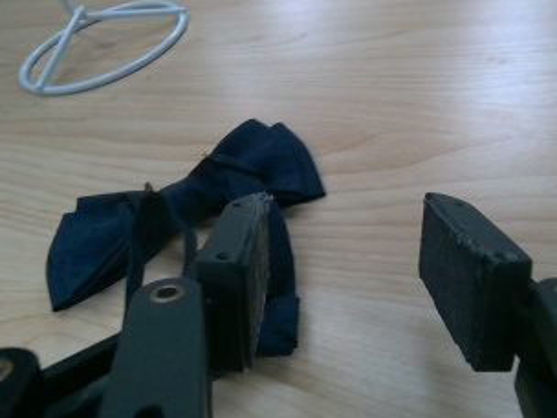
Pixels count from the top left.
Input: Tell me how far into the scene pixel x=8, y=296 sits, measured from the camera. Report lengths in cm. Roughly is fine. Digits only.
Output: 18
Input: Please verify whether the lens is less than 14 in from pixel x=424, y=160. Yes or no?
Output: yes
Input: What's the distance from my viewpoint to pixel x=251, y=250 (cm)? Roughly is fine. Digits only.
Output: 8
